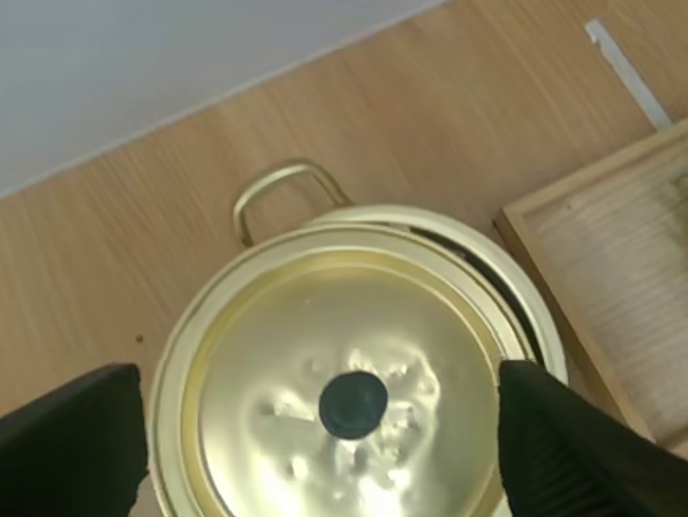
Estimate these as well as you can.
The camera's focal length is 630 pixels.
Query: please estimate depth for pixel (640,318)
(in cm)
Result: Roughly 35.1cm from the viewpoint.
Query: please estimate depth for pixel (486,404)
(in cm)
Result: Roughly 28.5cm from the viewpoint.
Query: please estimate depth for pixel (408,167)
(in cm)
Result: Roughly 39.0cm from the viewpoint.
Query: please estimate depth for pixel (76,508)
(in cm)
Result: Roughly 9.8cm from the viewpoint.
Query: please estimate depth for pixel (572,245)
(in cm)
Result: Roughly 36.3cm from the viewpoint.
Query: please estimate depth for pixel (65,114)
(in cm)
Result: Roughly 34.8cm from the viewpoint.
